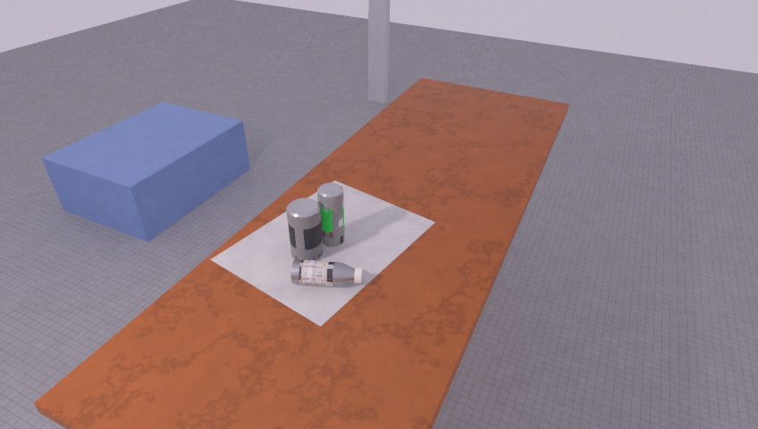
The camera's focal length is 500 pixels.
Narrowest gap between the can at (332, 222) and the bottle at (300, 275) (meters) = 0.083 m
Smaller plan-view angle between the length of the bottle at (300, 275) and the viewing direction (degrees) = 87 deg
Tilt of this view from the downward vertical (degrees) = 55 deg
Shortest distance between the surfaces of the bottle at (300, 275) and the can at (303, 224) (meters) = 0.026 m
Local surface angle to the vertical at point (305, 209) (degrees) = 89 deg
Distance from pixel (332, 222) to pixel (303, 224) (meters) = 0.081 m
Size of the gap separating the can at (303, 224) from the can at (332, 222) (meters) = 0.009 m
